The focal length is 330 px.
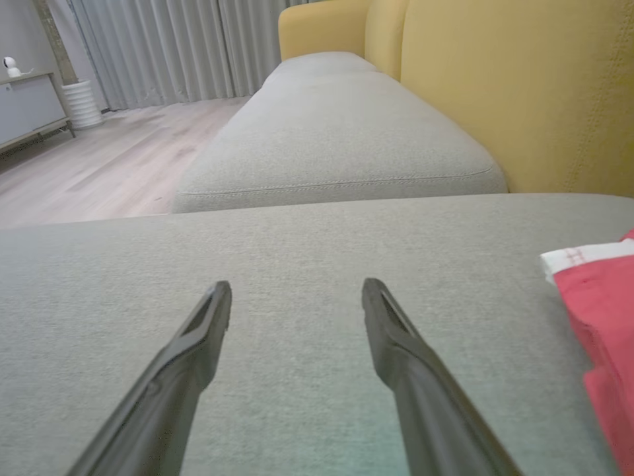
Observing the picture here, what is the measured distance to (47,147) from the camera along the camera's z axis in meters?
2.375

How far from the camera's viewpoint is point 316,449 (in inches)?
5.26

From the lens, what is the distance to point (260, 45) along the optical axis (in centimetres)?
323.7

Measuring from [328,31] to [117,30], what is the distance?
2243 mm

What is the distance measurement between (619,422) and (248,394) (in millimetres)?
155

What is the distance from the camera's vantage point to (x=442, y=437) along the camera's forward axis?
0.193 ft

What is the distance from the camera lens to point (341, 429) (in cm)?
14.0

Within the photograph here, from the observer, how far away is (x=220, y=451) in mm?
133

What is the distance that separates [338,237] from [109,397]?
0.197m

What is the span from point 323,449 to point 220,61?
378.9 cm

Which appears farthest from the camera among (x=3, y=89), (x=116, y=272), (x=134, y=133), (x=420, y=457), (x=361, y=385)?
(x=134, y=133)

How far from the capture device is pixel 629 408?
11.6cm

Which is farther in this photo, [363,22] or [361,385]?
[363,22]

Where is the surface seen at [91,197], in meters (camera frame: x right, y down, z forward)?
(-1.040, -0.190, 1.437)

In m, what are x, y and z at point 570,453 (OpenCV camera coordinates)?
(0.105, 0.089, 0.131)

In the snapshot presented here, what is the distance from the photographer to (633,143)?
1.348ft

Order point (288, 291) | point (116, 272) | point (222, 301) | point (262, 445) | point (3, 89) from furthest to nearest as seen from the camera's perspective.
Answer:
point (3, 89)
point (116, 272)
point (288, 291)
point (262, 445)
point (222, 301)

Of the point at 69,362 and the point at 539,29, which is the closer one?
the point at 69,362

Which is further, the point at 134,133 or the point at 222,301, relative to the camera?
the point at 134,133

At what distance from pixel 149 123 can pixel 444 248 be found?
3037 mm

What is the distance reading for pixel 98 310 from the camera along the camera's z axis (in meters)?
0.210

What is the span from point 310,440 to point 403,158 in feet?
1.507

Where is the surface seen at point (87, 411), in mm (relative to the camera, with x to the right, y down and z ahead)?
(-116, 88, 148)
